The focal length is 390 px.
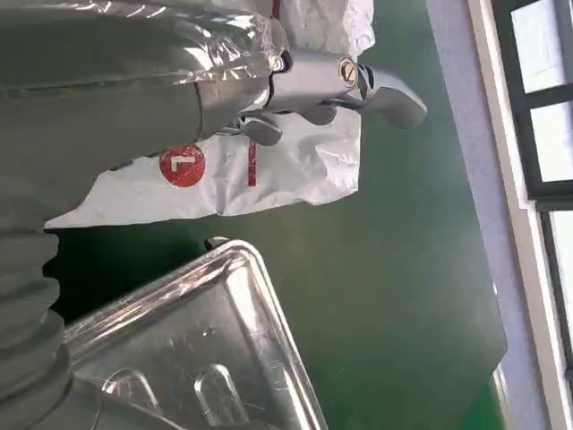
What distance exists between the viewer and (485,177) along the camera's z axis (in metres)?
2.03

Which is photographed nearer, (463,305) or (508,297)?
(463,305)

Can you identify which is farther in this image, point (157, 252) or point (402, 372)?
point (402, 372)

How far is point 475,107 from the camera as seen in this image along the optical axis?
6.568ft

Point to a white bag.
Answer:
(232, 170)

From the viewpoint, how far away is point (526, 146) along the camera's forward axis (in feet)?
7.21

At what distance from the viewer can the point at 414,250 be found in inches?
18.76

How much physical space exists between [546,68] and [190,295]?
2565 mm

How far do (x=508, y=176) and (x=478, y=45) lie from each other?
776mm

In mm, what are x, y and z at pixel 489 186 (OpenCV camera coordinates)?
(1143, -160, 2061)

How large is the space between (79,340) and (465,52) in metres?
2.27

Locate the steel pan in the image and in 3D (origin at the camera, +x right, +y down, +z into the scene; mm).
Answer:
(194, 341), at (-53, 74, 228)

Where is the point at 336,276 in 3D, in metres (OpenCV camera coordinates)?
(0.050, 0.062, 0.382)

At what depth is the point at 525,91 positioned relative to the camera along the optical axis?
84.35 inches

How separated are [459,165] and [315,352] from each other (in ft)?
1.22

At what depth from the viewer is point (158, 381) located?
8.54 inches

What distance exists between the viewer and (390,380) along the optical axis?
43.3cm

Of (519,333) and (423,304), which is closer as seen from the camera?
(423,304)

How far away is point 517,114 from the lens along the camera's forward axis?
2.20 metres
